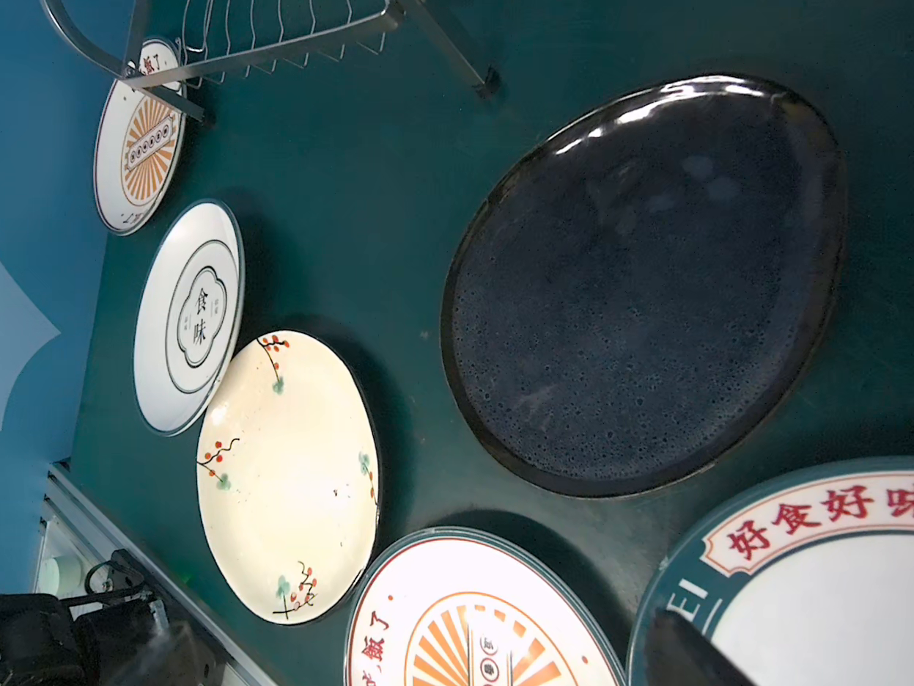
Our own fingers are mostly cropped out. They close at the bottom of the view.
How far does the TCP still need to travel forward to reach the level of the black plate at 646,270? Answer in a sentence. That'd be 6.5 inches.
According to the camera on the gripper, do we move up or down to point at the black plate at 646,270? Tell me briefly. Needs to go up.
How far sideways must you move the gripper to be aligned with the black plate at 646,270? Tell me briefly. Just about 4.6 inches to the right.
